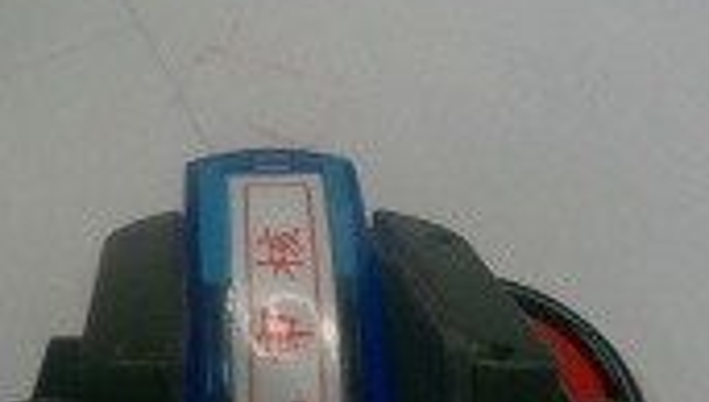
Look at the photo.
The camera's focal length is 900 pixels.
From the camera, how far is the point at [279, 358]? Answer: 3.4 inches
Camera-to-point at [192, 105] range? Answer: 9.8 inches
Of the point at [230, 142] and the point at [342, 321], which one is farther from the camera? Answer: the point at [230, 142]
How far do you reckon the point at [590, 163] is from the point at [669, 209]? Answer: 0.9 inches
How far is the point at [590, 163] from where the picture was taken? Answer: 9.6 inches
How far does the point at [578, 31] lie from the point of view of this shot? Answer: 10.6 inches
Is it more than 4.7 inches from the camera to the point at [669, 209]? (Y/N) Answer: Y
